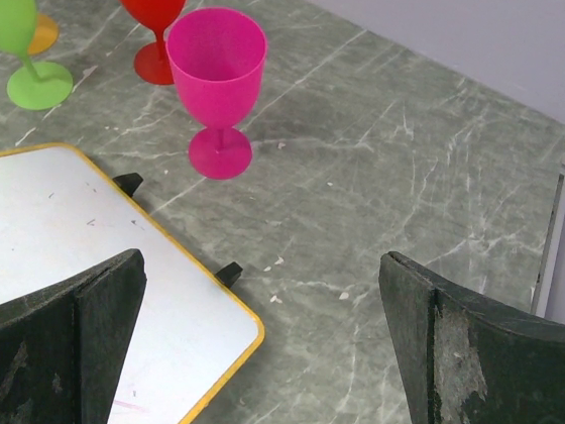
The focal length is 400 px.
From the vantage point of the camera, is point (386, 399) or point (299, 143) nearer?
point (386, 399)

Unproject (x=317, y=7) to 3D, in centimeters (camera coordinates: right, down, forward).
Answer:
(5.3, -31.1, 59.9)

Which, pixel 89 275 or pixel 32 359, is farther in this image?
pixel 89 275

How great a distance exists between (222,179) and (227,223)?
56 millimetres

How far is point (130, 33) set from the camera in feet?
1.738

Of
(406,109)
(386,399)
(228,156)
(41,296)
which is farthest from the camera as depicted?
(406,109)

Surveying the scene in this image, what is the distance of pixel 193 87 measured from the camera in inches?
12.51

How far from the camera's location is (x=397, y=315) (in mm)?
131

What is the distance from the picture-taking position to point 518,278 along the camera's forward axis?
1.505 ft

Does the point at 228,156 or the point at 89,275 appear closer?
the point at 89,275

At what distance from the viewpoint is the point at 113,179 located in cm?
39.9

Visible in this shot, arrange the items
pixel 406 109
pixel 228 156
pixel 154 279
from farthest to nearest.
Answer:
1. pixel 406 109
2. pixel 228 156
3. pixel 154 279

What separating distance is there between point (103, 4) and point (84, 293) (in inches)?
22.85

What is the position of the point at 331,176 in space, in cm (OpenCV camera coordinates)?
(5.9, -4.3, 48.1)

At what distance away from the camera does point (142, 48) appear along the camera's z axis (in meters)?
0.518

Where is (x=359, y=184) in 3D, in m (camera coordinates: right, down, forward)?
(0.093, -0.034, 0.481)

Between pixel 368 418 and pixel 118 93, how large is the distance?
0.461 meters

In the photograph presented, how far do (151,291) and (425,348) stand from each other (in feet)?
0.910

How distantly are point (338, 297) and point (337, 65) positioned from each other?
0.326 meters

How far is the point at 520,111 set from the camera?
1.862 ft

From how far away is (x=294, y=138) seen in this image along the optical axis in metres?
0.495

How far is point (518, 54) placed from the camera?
0.522m

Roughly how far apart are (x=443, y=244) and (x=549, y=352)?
428 millimetres
